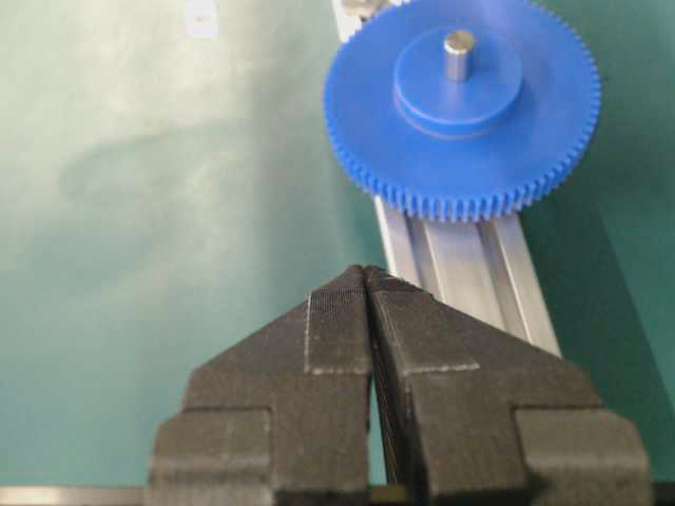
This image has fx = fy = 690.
> I need to know: is pixel <45, 190> nearer the camera than the wider gear at pixel <464, 105> is?
No.
> which is deeper pixel <484, 271> or pixel <673, 46>
Tell me briefly.
Of pixel <484, 271> and pixel <673, 46>, the one sitting further away is pixel <673, 46>.
> Which of pixel <326, 160> and pixel <99, 435> is at the greater distance from the camera? Tell me briefly.
Between pixel <326, 160> and pixel <99, 435>, the greater distance from the camera belongs to pixel <326, 160>.
> Using depth, how far is the wider gear at pixel <464, 105> from pixel <484, 271> in mm? Tell me briefly.
A string stretched from the wider gear at pixel <464, 105> to pixel <484, 271> would measure 80 mm.
> please estimate depth for pixel <273, 105>
Measure in mm. Tell me briefly.
From the lens, pixel <273, 105> is about 409 mm away.
